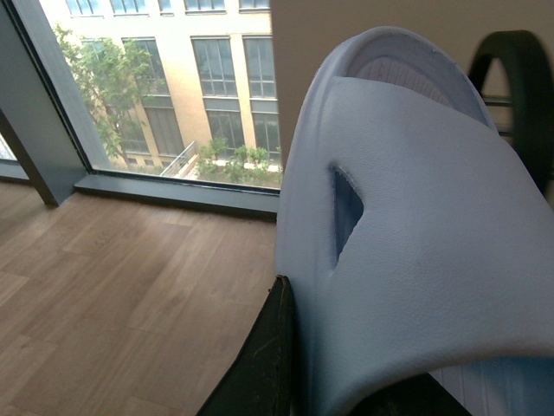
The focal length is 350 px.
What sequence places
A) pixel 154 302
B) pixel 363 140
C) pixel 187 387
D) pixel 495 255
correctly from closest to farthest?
pixel 495 255 < pixel 363 140 < pixel 187 387 < pixel 154 302

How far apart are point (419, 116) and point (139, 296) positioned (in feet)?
3.01

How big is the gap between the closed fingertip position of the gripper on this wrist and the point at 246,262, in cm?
87.6

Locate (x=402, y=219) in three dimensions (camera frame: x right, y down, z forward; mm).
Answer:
(27, 2, 74)

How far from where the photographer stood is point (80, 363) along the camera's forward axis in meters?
0.76

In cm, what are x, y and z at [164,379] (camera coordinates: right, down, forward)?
(-23.4, 34.7, 71.2)

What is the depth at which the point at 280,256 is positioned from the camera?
0.10 m

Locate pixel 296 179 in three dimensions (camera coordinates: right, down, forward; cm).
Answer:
(0.6, -0.9, 9.9)

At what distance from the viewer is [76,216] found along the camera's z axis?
47.29 inches

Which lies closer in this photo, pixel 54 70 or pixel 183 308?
pixel 183 308

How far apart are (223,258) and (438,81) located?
866 mm

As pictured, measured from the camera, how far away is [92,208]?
123.4cm

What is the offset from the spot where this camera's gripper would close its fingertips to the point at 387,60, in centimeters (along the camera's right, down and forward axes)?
(4.1, -8.9, 5.2)

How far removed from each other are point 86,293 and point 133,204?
0.40 metres

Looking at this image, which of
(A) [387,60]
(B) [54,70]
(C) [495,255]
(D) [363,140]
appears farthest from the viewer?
(B) [54,70]

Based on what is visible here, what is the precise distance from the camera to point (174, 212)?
1.18 meters

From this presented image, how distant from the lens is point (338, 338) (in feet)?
0.23

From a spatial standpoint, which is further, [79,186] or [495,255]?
[79,186]

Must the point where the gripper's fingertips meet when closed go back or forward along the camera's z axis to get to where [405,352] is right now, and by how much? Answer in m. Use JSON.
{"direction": "back", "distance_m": 0.040}

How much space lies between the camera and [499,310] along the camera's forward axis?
6.4 cm

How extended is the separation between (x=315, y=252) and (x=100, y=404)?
2.627 feet

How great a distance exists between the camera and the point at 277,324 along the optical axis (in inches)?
2.78

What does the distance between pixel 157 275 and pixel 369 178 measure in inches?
37.26

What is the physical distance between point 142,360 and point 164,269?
10.59 inches

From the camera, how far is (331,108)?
10.2 cm

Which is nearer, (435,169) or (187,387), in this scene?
(435,169)

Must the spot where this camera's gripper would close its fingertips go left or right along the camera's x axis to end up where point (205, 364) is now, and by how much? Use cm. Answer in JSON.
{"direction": "left", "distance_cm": 15.9}
